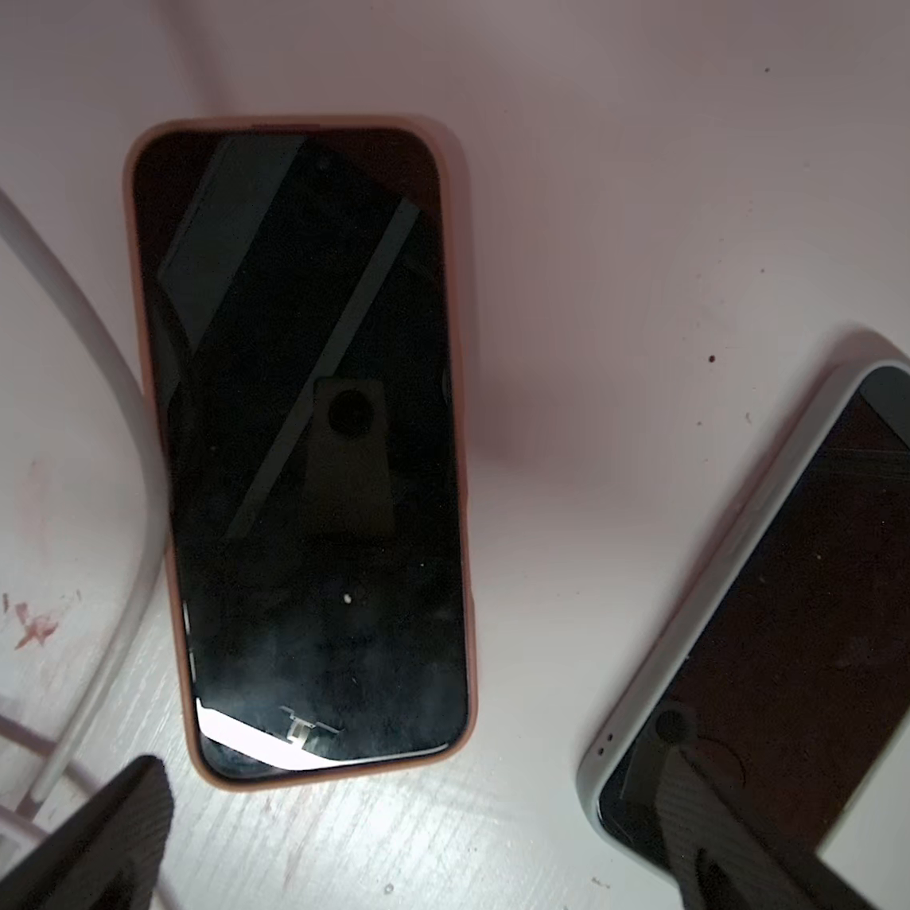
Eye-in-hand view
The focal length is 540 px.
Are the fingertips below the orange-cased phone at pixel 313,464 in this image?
Yes.
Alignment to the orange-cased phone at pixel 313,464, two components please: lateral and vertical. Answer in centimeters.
It needs 2.5 cm left and 3.1 cm up.
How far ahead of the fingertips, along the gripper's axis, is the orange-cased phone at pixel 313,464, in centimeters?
Around 5.6 cm forward.
